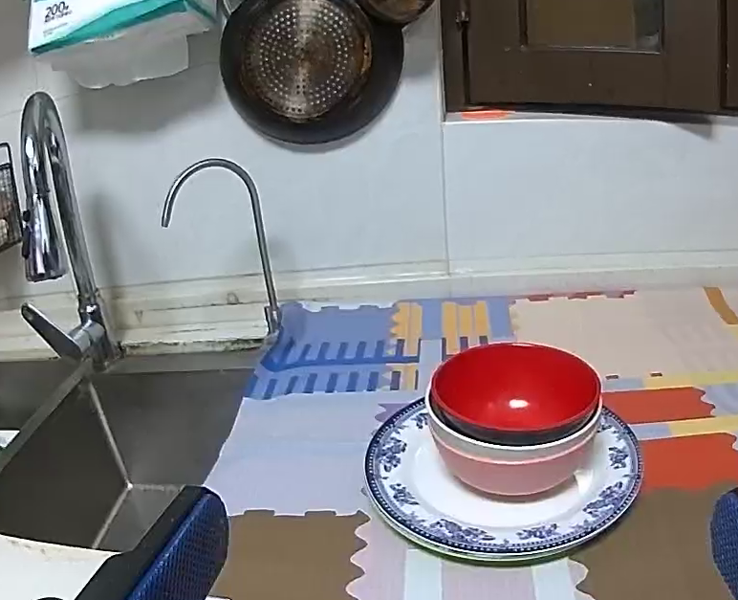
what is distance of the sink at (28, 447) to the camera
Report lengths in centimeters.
Around 60.5 centimeters

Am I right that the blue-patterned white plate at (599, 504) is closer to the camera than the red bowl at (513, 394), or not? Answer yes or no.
Yes

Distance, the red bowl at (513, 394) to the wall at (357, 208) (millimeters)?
Around 392 millimeters

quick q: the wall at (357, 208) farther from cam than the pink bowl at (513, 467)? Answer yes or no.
Yes

